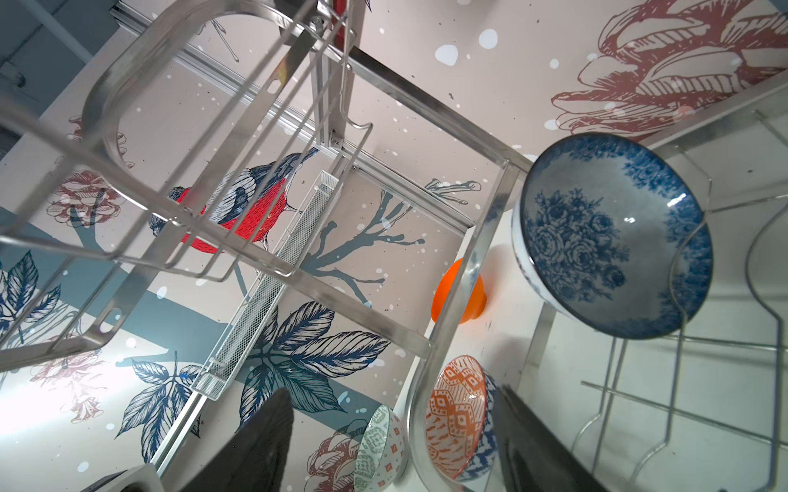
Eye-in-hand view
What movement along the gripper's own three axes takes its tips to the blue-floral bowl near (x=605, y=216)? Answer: Right by 6.3 inches, up by 0.5 inches and forward by 5.0 inches.
